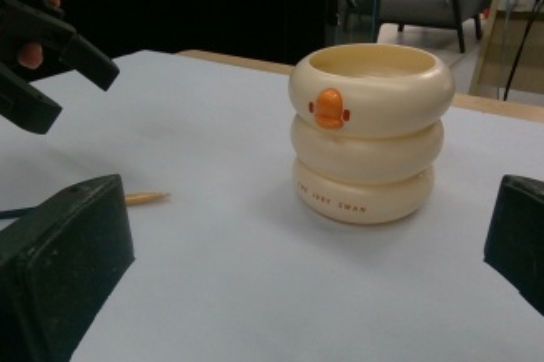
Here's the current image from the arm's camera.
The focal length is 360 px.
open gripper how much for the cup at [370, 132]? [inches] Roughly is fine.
4 inches.
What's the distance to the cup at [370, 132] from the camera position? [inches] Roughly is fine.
8 inches.
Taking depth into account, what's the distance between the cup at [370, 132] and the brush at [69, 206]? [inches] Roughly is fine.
7 inches.
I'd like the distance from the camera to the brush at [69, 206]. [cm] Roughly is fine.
7 centimeters.
